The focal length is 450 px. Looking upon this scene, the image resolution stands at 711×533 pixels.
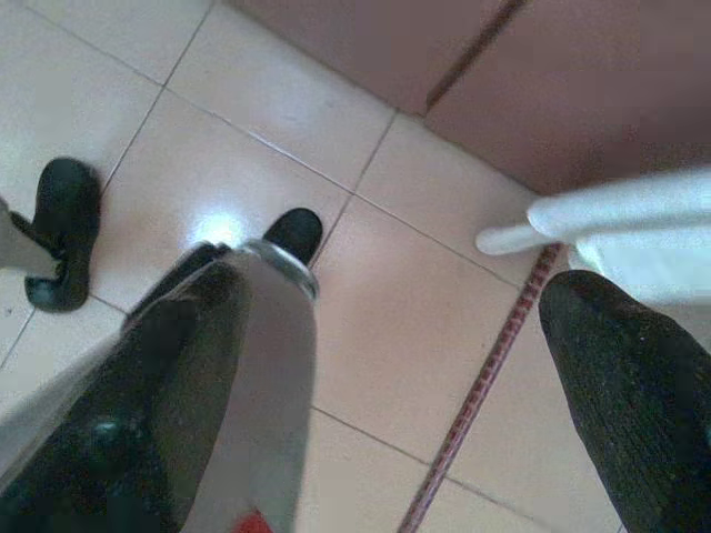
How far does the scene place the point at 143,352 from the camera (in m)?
0.07

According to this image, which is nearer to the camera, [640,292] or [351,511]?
[640,292]

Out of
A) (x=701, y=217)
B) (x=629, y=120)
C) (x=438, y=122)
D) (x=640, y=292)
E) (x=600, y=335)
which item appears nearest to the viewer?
(x=600, y=335)

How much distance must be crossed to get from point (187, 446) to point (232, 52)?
636 millimetres

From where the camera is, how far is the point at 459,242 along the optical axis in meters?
0.65

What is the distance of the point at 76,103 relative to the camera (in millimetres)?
588

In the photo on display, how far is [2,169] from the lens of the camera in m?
0.58

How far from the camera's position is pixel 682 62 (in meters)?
0.31

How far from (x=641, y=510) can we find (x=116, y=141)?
67.1cm

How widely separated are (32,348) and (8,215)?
0.22 m

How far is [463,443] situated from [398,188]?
15.38 inches

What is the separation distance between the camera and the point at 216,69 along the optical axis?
0.60 metres

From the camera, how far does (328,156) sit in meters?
0.63

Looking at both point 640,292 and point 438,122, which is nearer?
point 640,292

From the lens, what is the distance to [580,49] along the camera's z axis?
1.120 feet

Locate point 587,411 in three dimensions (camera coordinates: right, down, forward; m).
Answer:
(0.043, 0.028, 0.082)

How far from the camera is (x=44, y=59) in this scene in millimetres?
581

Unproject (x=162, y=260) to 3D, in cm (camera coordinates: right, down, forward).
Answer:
(-26.1, -0.1, 60.6)

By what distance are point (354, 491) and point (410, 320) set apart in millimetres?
265

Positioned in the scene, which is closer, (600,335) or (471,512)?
(600,335)

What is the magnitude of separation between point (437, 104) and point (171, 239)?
1.274 feet

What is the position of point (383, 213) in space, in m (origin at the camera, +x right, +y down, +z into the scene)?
(0.040, -0.068, 0.638)

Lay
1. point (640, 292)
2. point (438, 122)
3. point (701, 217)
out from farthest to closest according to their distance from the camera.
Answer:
point (438, 122), point (640, 292), point (701, 217)
